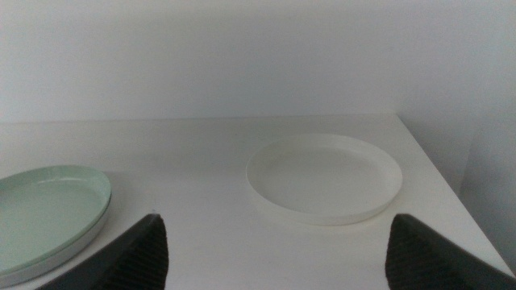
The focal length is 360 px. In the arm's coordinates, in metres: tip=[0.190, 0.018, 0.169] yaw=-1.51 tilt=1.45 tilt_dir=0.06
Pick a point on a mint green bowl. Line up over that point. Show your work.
Mint green bowl: pixel (54, 197)
Where the gripper would land: below the image
Gap right in the image ~ -0.259 m
Gap up in the image ~ 0.276 m
Image right, in the arm's axes = (cos(yaw), sin(yaw)) = (cos(-1.51), sin(-1.51)) = (0.061, -0.998)
Image up, in the arm's axes = (-sin(yaw), cos(yaw)) = (0.998, 0.061)
Move = gap right * image right + gap up * image up = -0.259 * (0.061, -0.998) + 0.276 * (0.998, 0.061) = (0.260, 0.275) m
New position = tip + move = (0.190, 0.018) + (0.260, 0.275) = (0.450, 0.293) m
Distance to move = sqrt(0.260**2 + 0.275**2) = 0.378 m
Lined up already (within 0.02 m)? 0.378 >= 0.02, so no
